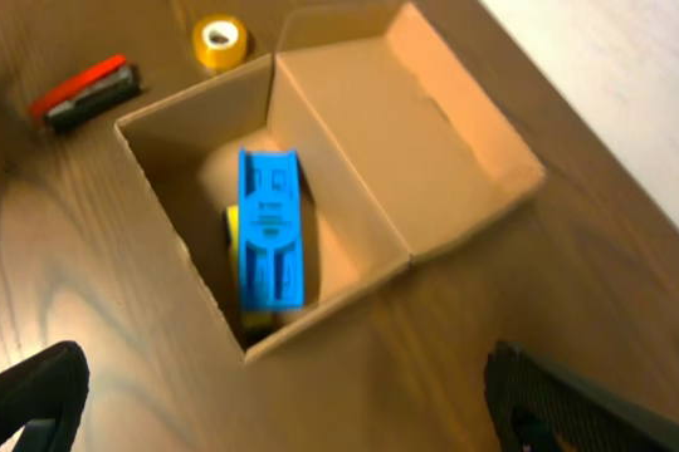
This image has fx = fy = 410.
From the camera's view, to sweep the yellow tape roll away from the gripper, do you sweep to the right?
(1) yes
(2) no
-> 2
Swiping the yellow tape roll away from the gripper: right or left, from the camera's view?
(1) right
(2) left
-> 2
